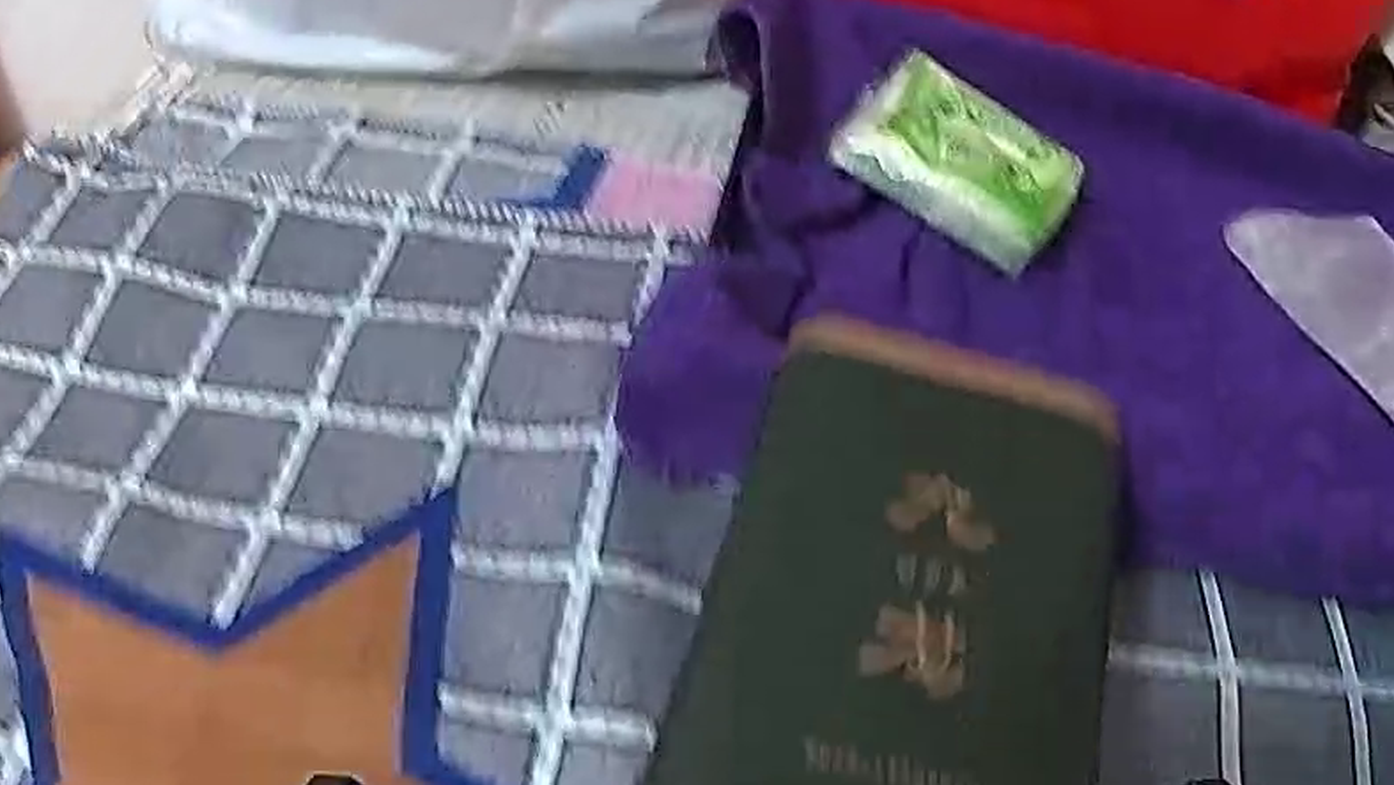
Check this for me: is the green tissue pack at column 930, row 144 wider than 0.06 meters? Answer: yes
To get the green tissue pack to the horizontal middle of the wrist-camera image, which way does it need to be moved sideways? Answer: left
